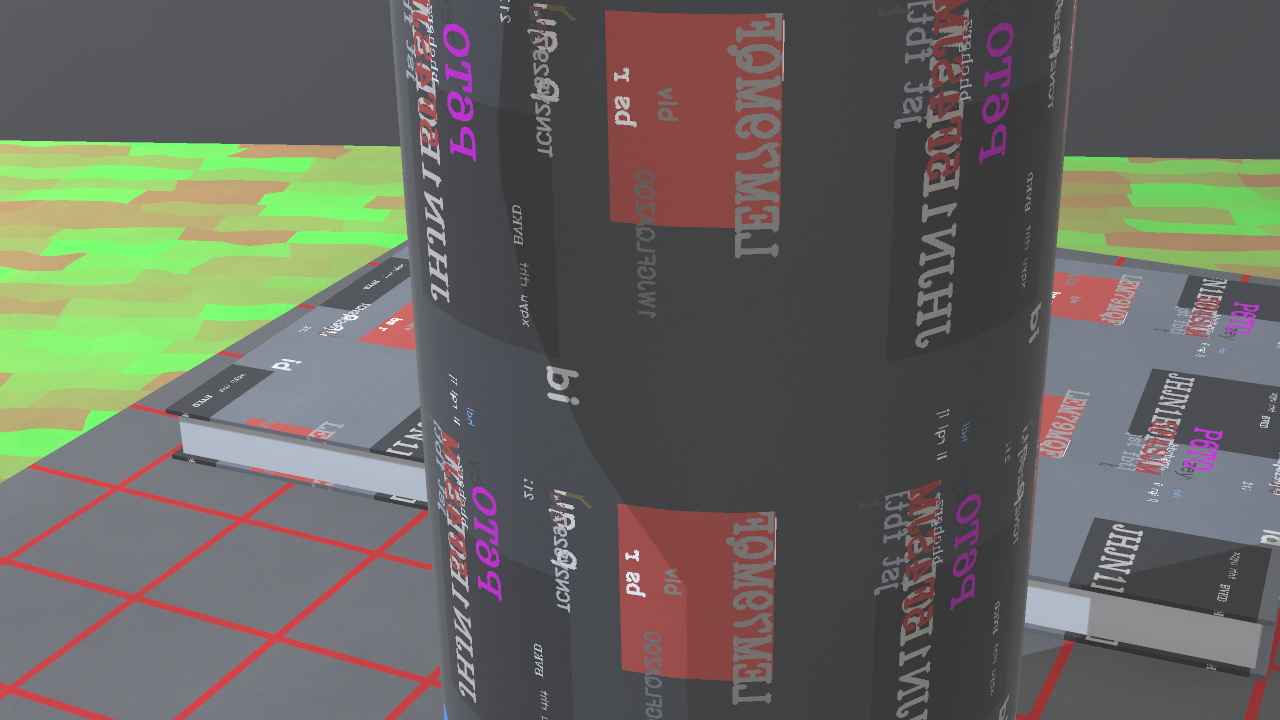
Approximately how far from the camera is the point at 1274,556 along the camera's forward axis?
0.318m

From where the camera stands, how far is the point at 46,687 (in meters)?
0.308

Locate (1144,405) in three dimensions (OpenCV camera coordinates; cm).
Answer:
(10.5, 0.9, 37.3)

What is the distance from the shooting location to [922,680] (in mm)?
203

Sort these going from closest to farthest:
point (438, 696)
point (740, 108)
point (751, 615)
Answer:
1. point (740, 108)
2. point (751, 615)
3. point (438, 696)

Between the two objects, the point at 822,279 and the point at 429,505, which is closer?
the point at 822,279

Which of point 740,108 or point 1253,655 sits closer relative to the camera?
point 740,108

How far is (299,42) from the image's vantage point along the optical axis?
2.544 ft

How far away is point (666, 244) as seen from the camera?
0.176 metres

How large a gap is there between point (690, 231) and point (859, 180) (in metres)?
0.017

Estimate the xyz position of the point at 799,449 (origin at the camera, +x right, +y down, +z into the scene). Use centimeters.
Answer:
(1.6, 0.9, 18.4)

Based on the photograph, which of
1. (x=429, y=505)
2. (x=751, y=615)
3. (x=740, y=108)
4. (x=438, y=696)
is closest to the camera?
(x=740, y=108)

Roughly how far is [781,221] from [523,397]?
0.035 m

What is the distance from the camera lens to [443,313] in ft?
0.648

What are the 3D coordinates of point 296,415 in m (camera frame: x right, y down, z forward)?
(-0.072, 0.012, 0.376)

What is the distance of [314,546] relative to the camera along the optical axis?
1.148 feet

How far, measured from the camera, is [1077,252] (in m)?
0.485

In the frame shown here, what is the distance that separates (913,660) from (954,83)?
2.60 inches

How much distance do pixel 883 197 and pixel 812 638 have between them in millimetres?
50

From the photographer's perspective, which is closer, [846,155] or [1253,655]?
[846,155]

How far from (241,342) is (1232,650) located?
0.245m

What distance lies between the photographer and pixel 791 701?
0.197 metres

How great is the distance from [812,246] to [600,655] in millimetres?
54
